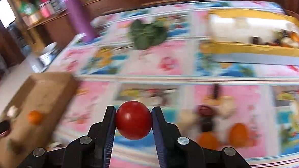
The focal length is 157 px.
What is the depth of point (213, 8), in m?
0.425
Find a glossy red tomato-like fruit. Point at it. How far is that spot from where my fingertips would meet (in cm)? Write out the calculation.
Where the fingertips would meet: at (133, 113), depth ≈ 12.9 cm
Glossy red tomato-like fruit: at (133, 120), depth ≈ 10.7 cm
Ahead = object depth − fingertip depth = 10.7 − 12.9 = -2.2 cm
Right of the fingertips ≈ 0.0 cm
Down from the fingertips ≈ -0.1 cm
Straight-line distance = √(ahead² + right² + down²) = √((-2.2)² + 0.0² + (-0.1)²) = 2.2 cm
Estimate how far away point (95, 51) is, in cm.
47.8
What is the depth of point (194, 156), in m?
0.064
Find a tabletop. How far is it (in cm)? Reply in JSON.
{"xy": [147, 67], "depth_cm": 33.9}
